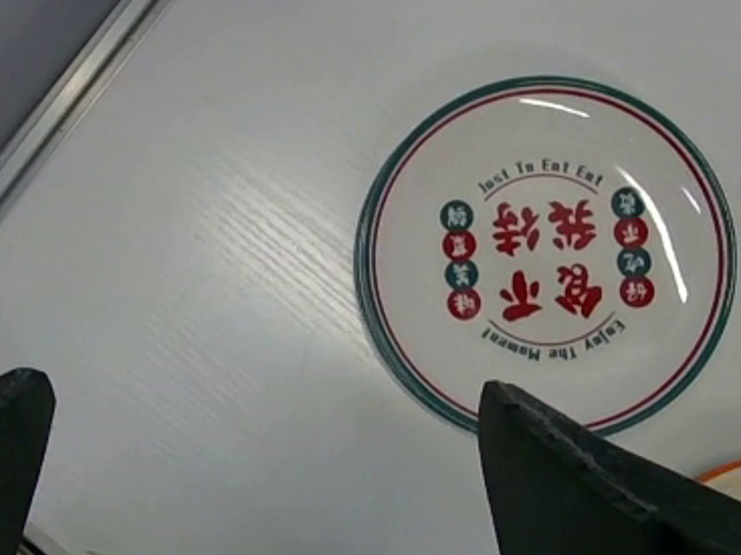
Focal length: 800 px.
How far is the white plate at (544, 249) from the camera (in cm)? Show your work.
Physical span ≈ 18.2 cm
Edge pixels: (356, 248), (733, 259)
Apparent span = √((733 − 356)² + (259 − 248)²) = 377 px
Depth = focal length × physical span ÷ apparent span = 800 × 18.2 ÷ 377 = 38.6 cm
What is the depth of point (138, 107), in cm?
43.3
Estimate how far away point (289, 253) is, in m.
0.421
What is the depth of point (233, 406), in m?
0.418
